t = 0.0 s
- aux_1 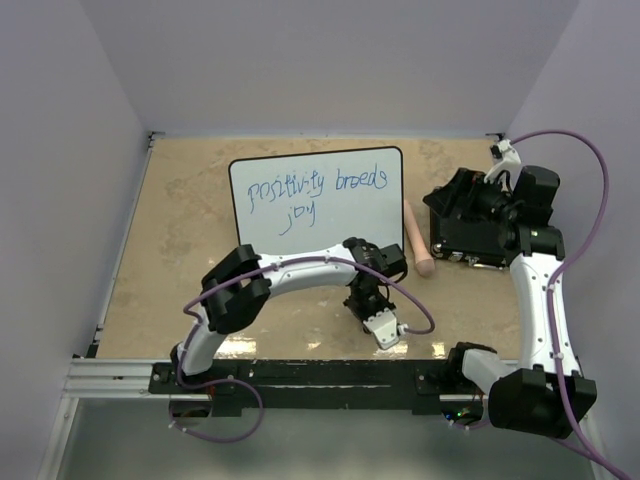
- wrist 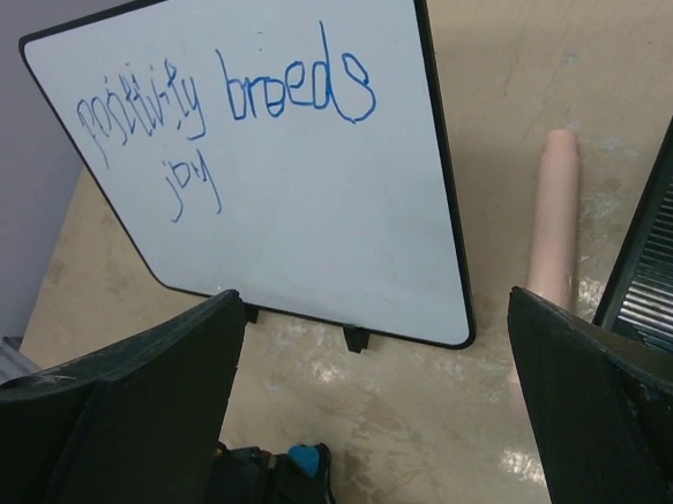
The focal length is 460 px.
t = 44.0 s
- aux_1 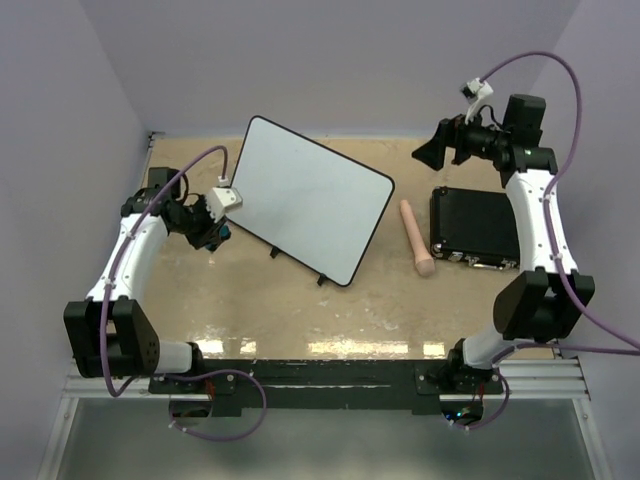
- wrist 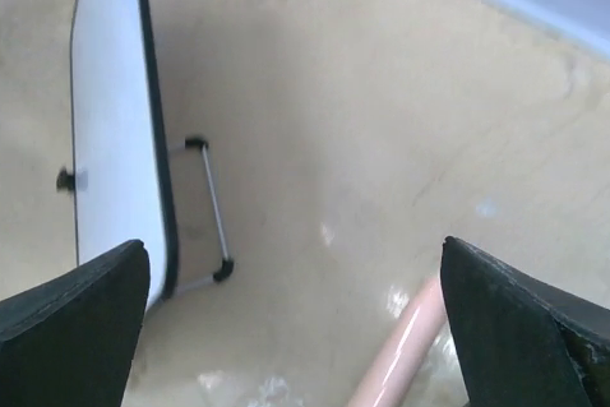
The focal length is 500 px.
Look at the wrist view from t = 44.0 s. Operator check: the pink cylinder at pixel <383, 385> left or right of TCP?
Right
